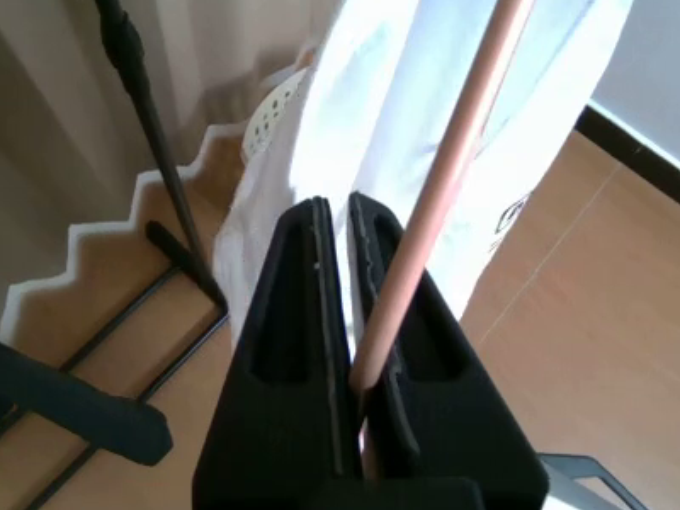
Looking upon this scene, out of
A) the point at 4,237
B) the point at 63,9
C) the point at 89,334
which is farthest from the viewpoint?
the point at 89,334

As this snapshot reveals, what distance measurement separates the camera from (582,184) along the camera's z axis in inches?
56.84

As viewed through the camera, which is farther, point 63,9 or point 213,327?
point 213,327

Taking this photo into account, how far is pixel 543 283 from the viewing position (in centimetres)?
132.7

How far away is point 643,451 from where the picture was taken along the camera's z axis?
1208mm

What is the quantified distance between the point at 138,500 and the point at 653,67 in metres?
1.407

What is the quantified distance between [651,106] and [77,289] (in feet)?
4.502

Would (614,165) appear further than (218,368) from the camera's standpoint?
Yes

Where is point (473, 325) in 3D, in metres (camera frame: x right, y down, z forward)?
(0.294, 0.157, 1.274)

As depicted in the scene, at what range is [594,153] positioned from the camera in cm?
148.1

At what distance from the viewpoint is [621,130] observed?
1416mm

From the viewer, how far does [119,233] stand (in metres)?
1.231

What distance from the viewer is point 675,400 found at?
49.44 inches

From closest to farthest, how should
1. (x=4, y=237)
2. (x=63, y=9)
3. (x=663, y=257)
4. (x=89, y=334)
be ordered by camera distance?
(x=63, y=9) → (x=4, y=237) → (x=89, y=334) → (x=663, y=257)

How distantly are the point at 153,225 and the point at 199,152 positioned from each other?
223 mm

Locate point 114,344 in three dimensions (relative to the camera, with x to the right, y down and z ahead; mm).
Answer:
(-480, 189, 1142)

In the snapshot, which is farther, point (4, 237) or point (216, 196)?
point (216, 196)

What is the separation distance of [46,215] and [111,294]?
22.8 centimetres

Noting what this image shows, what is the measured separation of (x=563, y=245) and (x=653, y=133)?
347mm

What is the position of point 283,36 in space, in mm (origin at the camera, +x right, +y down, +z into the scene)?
(-136, -513, 1274)

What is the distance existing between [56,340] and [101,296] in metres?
0.128

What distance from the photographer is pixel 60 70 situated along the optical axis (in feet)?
2.645

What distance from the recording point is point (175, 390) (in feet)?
3.698
